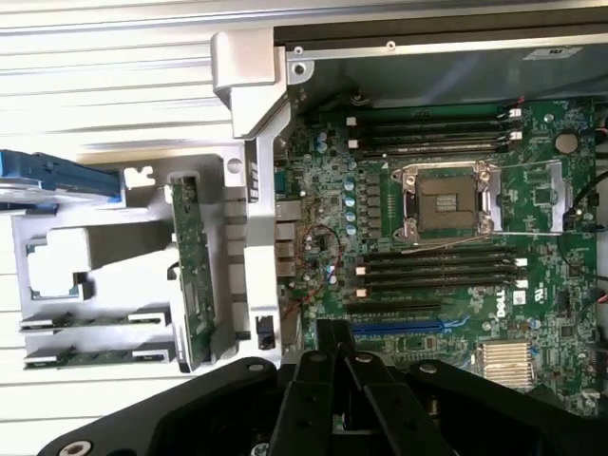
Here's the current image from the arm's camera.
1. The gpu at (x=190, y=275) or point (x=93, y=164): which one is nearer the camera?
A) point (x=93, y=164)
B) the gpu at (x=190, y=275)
B
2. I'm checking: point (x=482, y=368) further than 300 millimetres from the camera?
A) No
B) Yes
B
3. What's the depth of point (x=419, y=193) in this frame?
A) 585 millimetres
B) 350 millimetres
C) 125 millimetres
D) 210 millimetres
B
